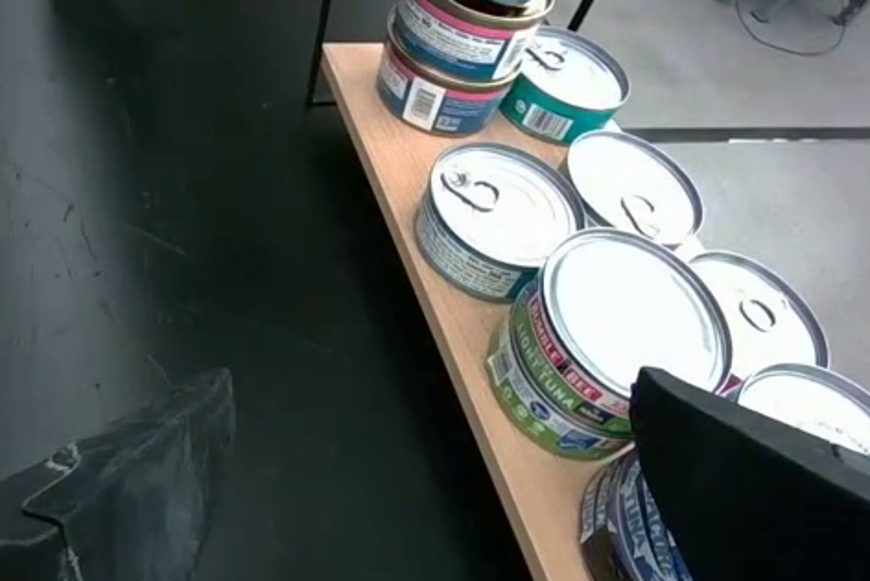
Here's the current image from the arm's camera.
is the tin seen at (638,192) on the gripper's right side
(Y/N) Y
Which way must you shift to be aligned with the can seen at (498,213): left or right? right
